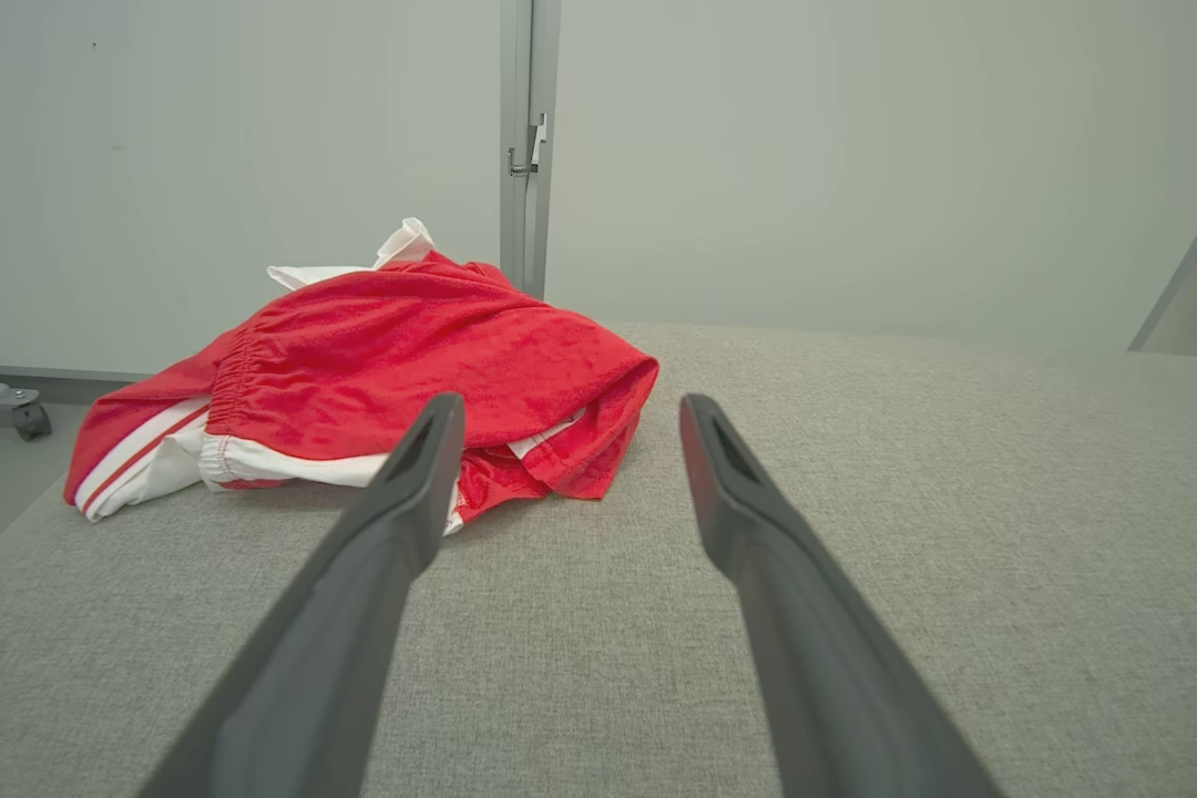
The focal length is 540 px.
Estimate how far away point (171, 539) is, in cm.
24.3
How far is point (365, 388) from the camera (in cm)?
27.6
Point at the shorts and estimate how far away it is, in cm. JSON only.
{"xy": [421, 343], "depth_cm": 29.8}
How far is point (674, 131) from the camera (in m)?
0.653
